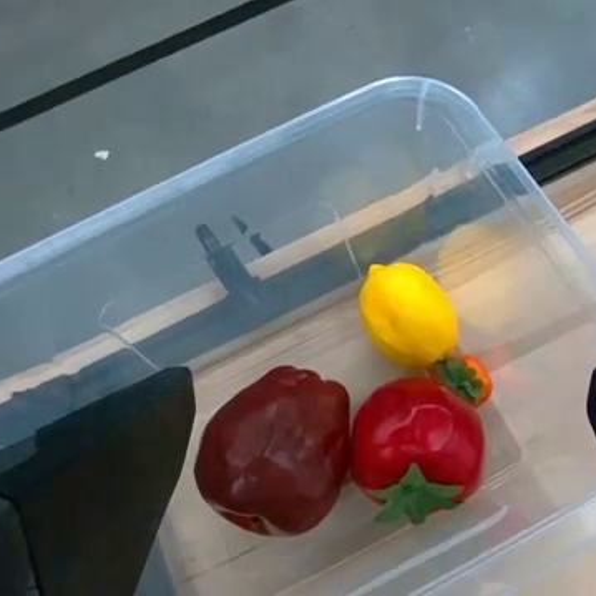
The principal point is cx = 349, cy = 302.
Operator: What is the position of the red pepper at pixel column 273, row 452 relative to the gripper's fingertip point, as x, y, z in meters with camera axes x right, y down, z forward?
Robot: (-0.046, 0.053, 0.149)
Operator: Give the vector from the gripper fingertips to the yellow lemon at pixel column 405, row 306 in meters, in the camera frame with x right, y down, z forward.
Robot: (0.022, -0.017, 0.189)
